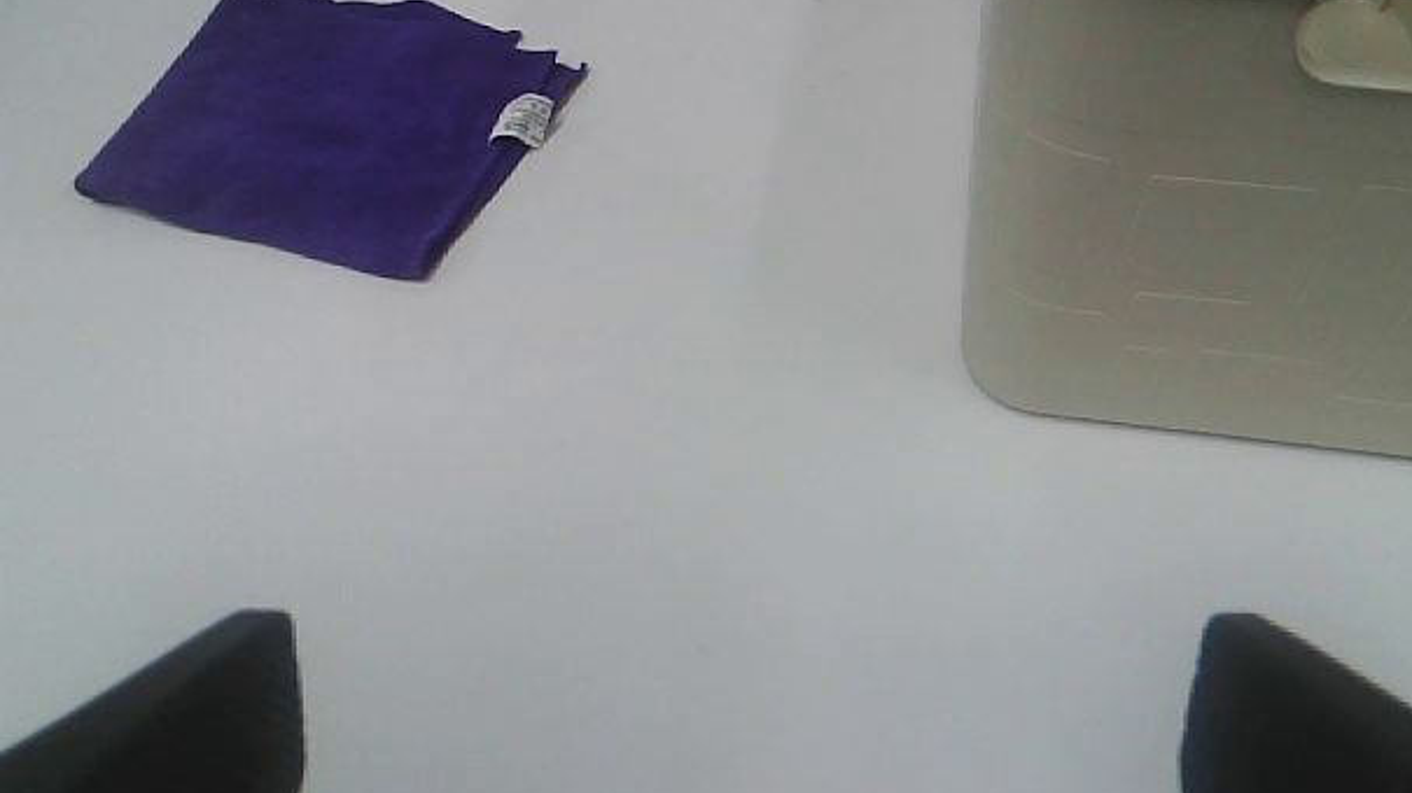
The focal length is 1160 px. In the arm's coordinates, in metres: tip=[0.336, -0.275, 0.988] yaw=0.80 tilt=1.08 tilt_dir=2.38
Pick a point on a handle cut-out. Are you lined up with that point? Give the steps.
Handle cut-out: at (1401, 45)
Spot straight below the gripper: below the picture
Gap right in the picture ≈ 0.176 m
Gap up in the picture ≈ 0.217 m
Picture right, in the arm's axes = (cos(yaw), sin(yaw)) = (cos(0.80), sin(0.80)) = (0.697, 0.717)
Picture up, in the arm's axes = (-sin(yaw), cos(yaw)) = (-0.717, 0.697)
Move = gap right × picture right + gap up × picture up = 0.176 × (0.697, 0.717) + 0.217 × (-0.717, 0.697) = (-0.033, 0.277) m
New position = tip + move = (0.336, -0.275) + (-0.033, 0.277) = (0.303, 0.002) m
Length of the move = √((-0.033)² + 0.277²) = 0.279 m
Lined up (within 0.02 m)? 0.279 ≥ 0.02, so no
